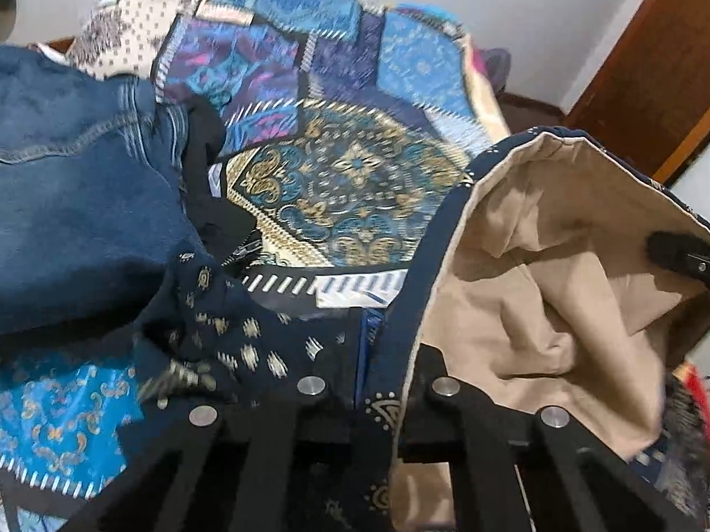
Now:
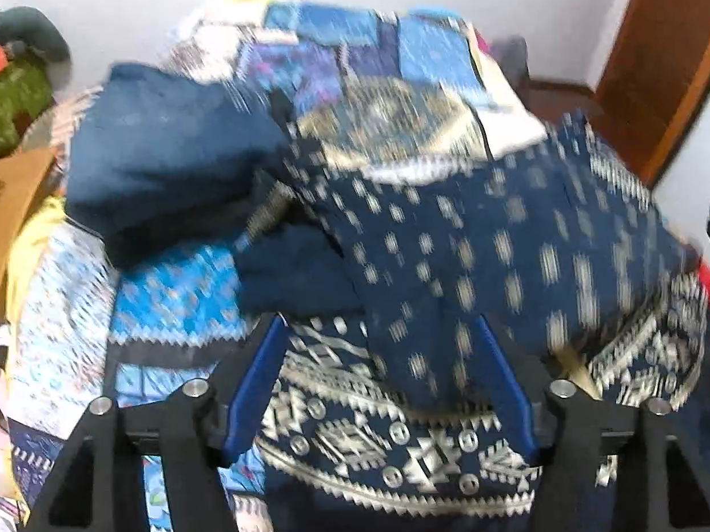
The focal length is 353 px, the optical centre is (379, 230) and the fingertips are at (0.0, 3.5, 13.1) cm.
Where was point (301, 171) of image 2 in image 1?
[206, 316]
